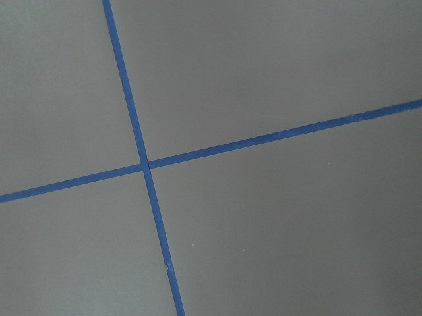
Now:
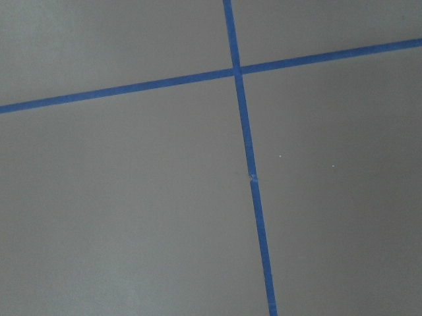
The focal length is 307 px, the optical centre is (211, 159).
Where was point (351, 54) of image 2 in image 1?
[251, 144]
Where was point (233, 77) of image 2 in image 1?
[141, 172]
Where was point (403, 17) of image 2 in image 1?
[298, 105]
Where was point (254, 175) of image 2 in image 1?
[170, 264]
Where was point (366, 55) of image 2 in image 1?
[266, 144]
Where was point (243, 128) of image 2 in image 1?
[156, 219]
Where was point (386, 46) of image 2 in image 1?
[284, 134]
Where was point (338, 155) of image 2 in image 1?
[248, 240]
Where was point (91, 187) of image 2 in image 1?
[17, 284]
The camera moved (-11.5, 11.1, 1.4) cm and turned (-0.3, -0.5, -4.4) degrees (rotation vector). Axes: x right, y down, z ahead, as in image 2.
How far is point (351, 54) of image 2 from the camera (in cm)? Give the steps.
Same point in image 1: (251, 144)
Lens distortion: small
Without the rotation = (251, 144) rotated by (0.3, 0.5, 4.4) degrees = (255, 146)
Shift in x = 255 - 351 = -96 px
Pixels from centre = 255 - 211 = 44 px
Depth = (focal length × move right - pixels from centre × move ahead) / shift = (307 × (-11.5) - 44 × 1.4) / (-96) = (-3530.5 - 61.6) / (-96) = -3592.1 / (-96) = 37.4 cm
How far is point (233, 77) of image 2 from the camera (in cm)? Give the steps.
Same point in image 1: (141, 172)
Lens distortion: small
Without the rotation = (141, 172) rotated by (0.3, 0.5, 4.4) degrees = (143, 165)
Shift in x = 143 - 233 = -90 px
Pixels from centre = 143 - 211 = -68 px
Depth = (focal length × move right - pixels from centre × move ahead) / shift = (307 × (-11.5) - (-68) × 1.4) / (-90) = (-3530.5 - (-95.2)) / (-90) = -3435.3 / (-90) = 38.2 cm
